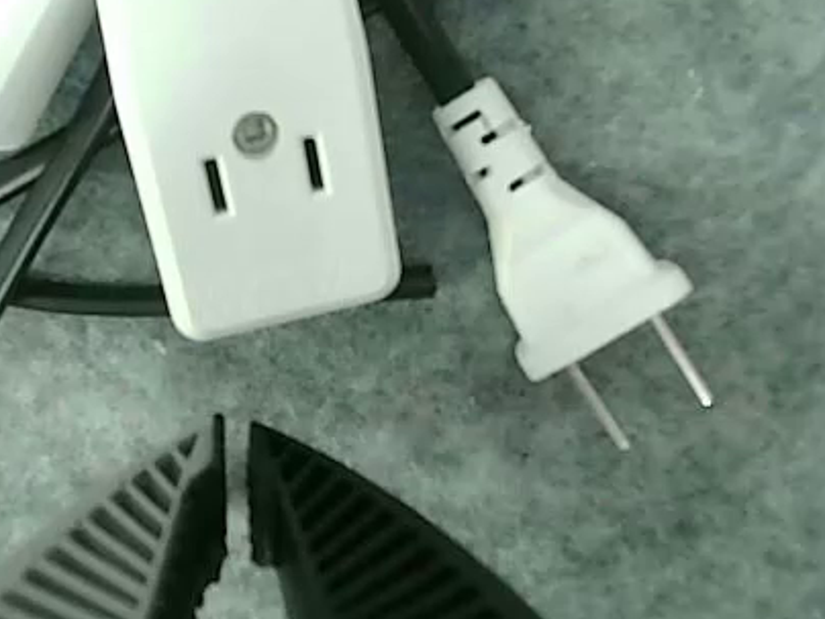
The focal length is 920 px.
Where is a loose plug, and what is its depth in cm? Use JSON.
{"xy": [566, 256], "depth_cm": 12.1}
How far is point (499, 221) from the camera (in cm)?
12.3
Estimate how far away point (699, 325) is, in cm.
13.2
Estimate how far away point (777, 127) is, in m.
0.127
